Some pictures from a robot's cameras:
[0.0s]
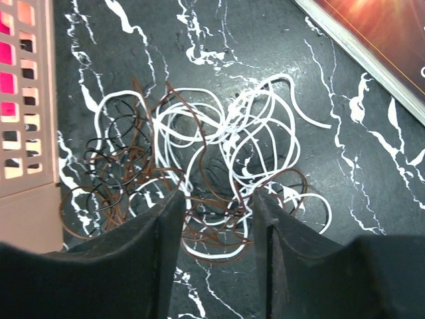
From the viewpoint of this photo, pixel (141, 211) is 26.4 centimeters away.
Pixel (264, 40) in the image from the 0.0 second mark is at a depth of 22.9 centimeters.
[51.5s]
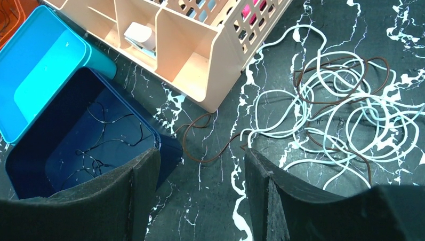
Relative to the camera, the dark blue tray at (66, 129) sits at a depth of 35.9 centimeters.
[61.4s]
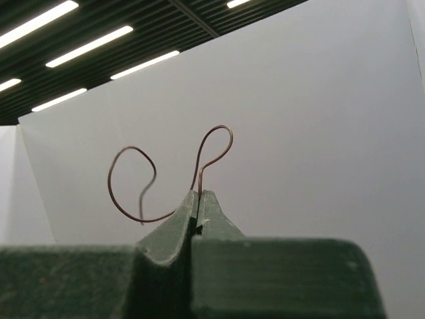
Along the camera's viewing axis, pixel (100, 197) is 96.5 centimeters out.
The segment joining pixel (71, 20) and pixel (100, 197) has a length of 239.6 centimeters.
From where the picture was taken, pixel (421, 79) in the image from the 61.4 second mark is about 63.8 centimeters away.
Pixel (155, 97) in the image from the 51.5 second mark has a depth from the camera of 33.3 centimeters.
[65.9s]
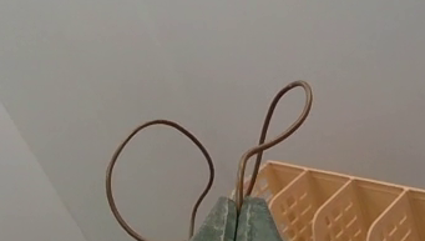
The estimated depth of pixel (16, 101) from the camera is 107.3 centimeters.
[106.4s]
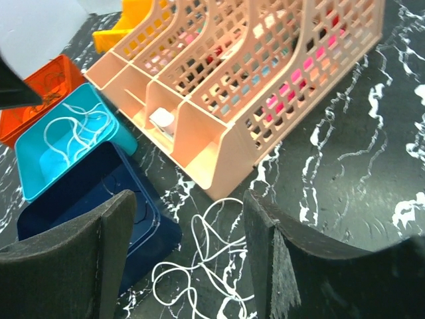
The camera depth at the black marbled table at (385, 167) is 30.6 centimeters.
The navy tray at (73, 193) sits 44.0 centimeters from the camera.
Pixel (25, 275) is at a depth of 5.4 centimeters.
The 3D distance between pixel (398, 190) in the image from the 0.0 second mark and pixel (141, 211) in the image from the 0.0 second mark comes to 22.3 centimeters.
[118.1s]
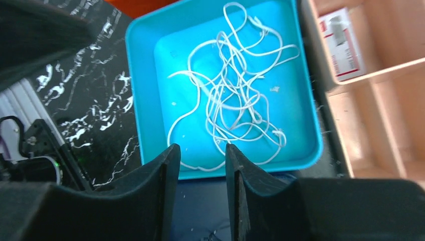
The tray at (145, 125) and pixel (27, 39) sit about 16.9 centimeters from each other.
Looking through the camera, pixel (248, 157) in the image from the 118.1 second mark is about 25.6 centimeters away.
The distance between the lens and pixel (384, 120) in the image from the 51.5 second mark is 21.9 centimeters.
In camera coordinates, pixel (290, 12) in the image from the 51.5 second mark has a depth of 30.1 centimeters.
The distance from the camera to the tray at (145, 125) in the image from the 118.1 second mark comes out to 25.3 centimeters.
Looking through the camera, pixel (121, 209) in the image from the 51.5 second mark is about 8.4 centimeters away.
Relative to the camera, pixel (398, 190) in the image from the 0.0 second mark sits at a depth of 22.8 centimeters.
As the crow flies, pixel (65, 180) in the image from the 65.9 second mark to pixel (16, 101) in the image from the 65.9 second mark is 18.3 centimeters.
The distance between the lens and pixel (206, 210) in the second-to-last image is 36.0 centimeters.
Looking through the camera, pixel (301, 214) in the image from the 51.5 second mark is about 5.6 centimeters away.
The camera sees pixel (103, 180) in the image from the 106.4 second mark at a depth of 45.5 centimeters.
